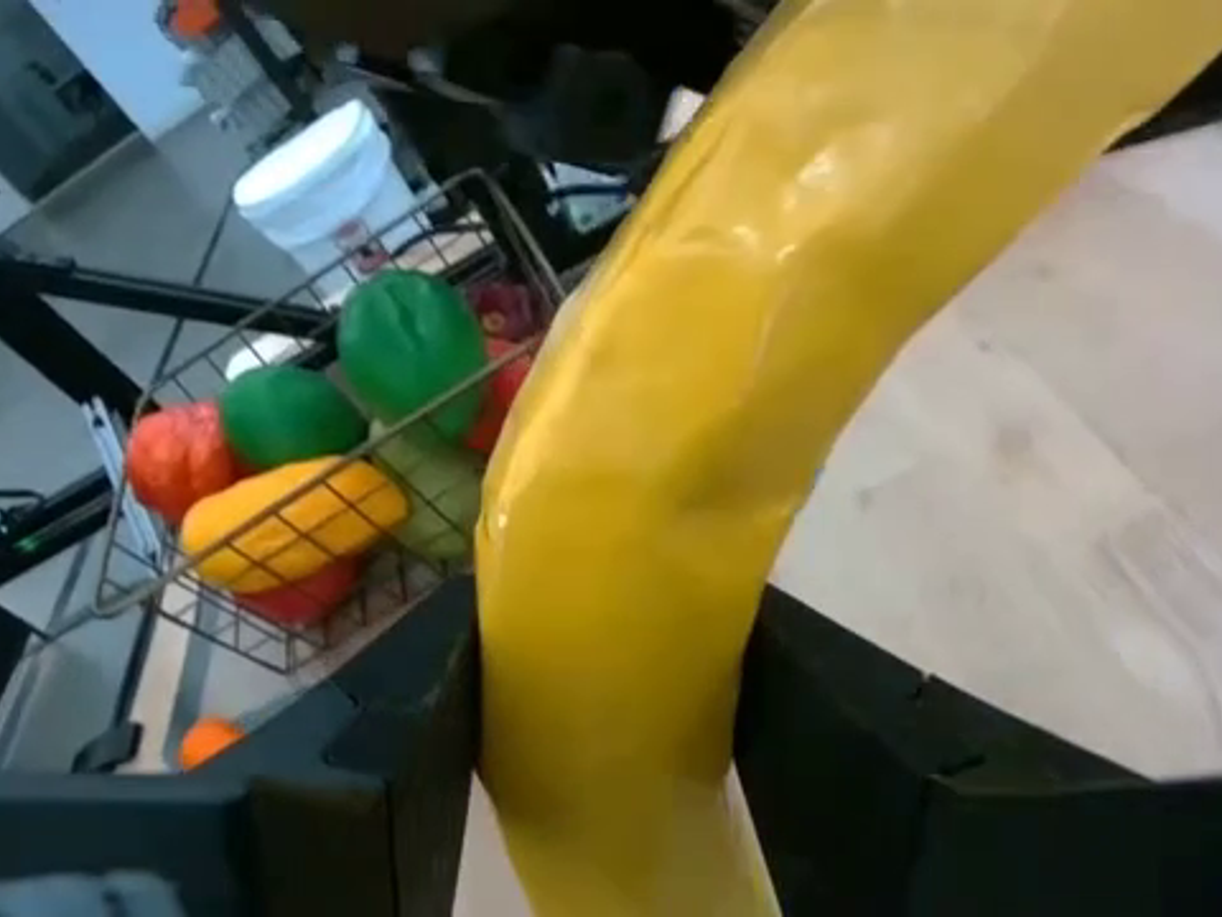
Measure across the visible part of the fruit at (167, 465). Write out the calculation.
Physical size ≈ 5.7 cm
Edges: (133, 486), (221, 434)
Apparent size = √((221 − 133)² + (486 − 434)²) = 102 px
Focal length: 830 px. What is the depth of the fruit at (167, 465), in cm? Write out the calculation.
Distance = focal length × physical size ÷ apparent size = 830 × 5.7 ÷ 102 = 46.4 cm
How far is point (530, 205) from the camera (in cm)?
59.7
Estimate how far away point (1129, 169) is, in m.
0.413
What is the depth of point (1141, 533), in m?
0.298
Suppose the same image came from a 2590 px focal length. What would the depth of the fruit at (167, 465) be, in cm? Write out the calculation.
Distance = focal length × physical size ÷ apparent size = 2590 × 5.7 ÷ 102 = 144.7 cm
